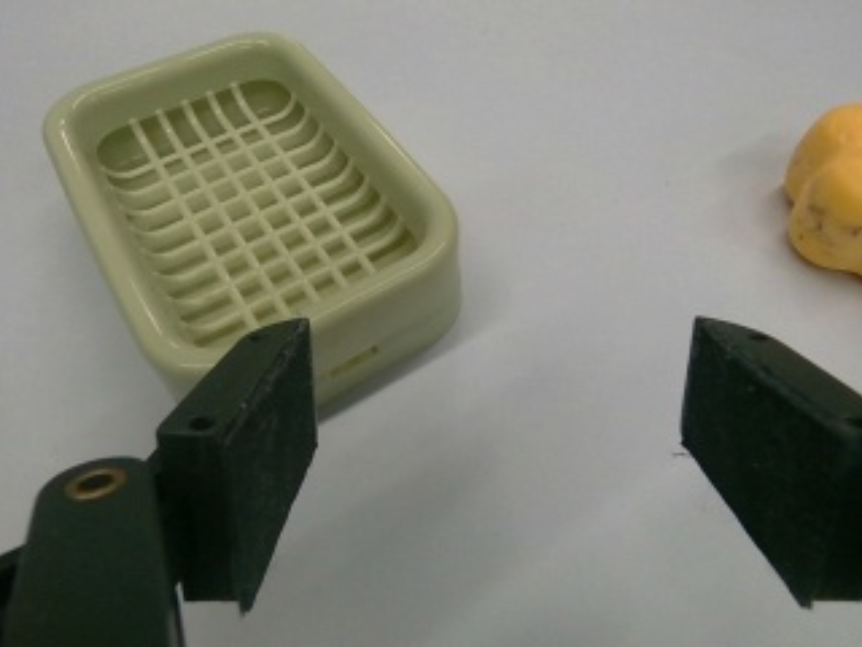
Could you tell me whether the pale green soap dish at (251, 203) would fit into a gap 40 millimeters wide? -> nope
depth from camera for the pale green soap dish at (251, 203)
Answer in mm. Roughly is fine. -> Close to 174 millimeters.
